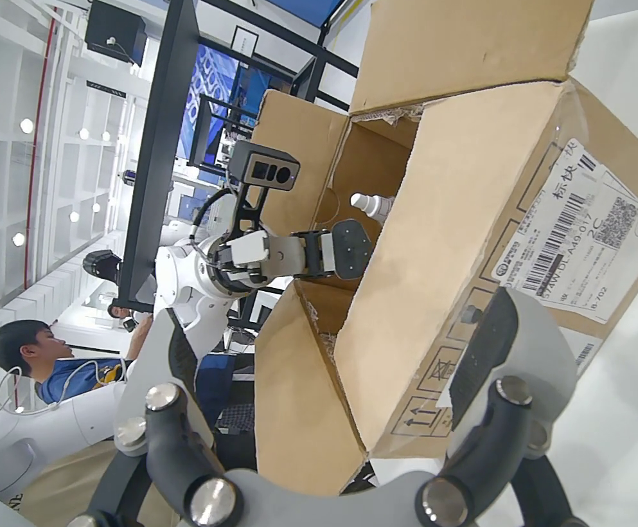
(1) From pixel column 286, row 144, how far is the white bottle at column 369, row 202, in centimetres? Round it. Spell it out.
Solution: Fifteen centimetres
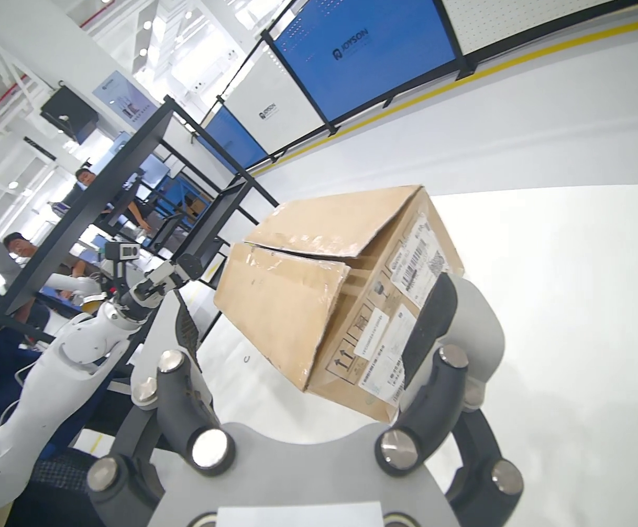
(2) From the box at column 282, row 297, how far is pixel column 465, row 361, in centimetres? Round it. Spell it out.
Solution: Twenty-four centimetres
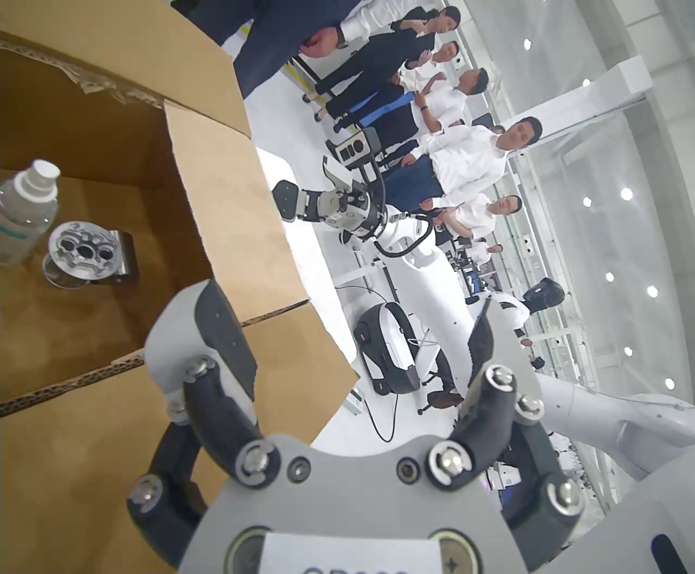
(3) From the reel at column 82, row 256, how far is pixel column 542, row 484, in centimetres? Round it. Spell it out.
Solution: Thirty-five centimetres
